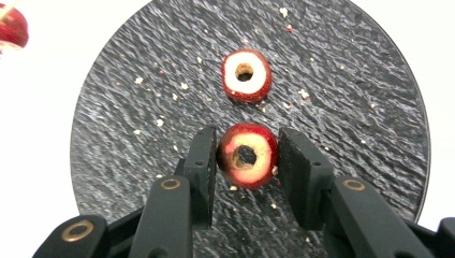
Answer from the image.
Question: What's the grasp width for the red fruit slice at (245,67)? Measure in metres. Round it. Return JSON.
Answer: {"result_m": 0.03}

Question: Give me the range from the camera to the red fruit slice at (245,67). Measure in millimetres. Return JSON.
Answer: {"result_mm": 135}

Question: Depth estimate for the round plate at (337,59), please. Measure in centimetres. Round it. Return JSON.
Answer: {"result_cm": 13}

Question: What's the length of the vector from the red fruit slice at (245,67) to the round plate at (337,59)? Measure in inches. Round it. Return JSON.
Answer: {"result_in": 2}

